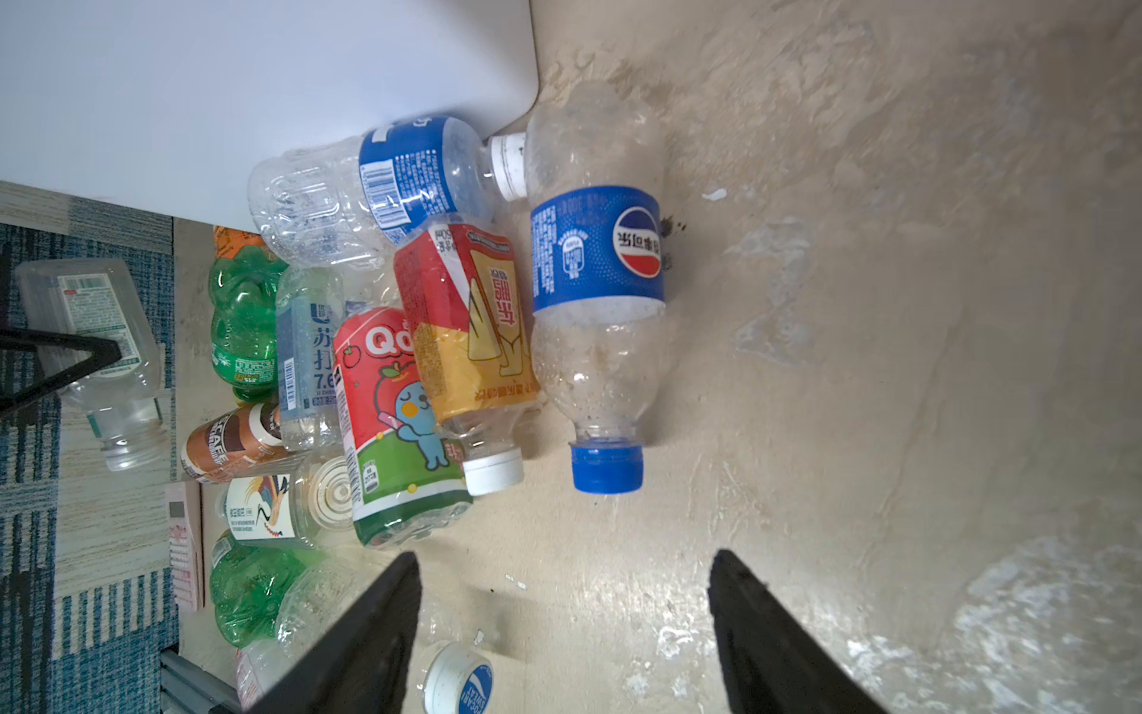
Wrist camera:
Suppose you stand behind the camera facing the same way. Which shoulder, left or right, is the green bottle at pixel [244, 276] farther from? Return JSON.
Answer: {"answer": "right"}
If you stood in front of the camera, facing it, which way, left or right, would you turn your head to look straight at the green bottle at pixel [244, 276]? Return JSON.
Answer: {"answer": "right"}
